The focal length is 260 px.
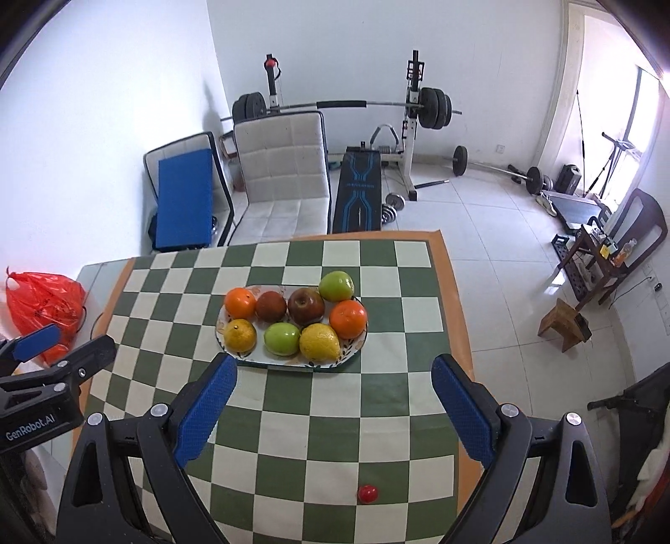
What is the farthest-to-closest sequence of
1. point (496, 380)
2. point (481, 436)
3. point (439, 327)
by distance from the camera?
point (496, 380), point (439, 327), point (481, 436)

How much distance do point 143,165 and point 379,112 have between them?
1.752 m

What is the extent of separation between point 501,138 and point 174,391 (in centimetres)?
285.6

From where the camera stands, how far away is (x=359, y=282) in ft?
1.681

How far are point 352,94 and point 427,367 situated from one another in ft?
6.691

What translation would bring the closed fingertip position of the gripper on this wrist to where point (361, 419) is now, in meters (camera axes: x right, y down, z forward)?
(0.043, 0.175, 0.233)

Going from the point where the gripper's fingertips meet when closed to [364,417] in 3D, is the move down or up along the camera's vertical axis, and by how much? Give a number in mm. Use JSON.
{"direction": "down", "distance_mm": 172}

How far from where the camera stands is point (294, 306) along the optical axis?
42.4cm

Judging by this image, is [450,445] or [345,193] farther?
[345,193]

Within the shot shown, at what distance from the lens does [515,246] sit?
1.501 meters

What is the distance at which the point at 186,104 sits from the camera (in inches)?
45.22

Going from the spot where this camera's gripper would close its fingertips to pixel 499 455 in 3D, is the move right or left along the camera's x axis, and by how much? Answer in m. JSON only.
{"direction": "right", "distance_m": 0.045}

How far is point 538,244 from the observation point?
150.7 centimetres

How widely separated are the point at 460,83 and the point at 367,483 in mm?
2477

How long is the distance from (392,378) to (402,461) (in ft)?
0.470

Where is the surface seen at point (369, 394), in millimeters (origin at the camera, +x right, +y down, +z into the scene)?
(58, 177, 386)

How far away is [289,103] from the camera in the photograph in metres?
1.688

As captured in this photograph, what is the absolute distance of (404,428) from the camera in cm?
34.9

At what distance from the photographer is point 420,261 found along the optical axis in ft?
1.750

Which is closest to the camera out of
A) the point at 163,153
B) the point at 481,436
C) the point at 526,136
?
the point at 481,436

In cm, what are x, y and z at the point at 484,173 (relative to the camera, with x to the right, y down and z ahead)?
(151.0, -111.3, 208.4)

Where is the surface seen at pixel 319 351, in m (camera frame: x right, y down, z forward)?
(-0.021, 0.101, 0.379)

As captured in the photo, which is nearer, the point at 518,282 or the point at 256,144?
the point at 256,144

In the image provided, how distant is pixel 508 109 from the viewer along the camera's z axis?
5.000 ft

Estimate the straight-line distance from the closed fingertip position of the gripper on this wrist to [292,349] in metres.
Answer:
0.284

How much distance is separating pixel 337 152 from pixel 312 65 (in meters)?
0.834

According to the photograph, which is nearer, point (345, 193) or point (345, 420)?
point (345, 420)
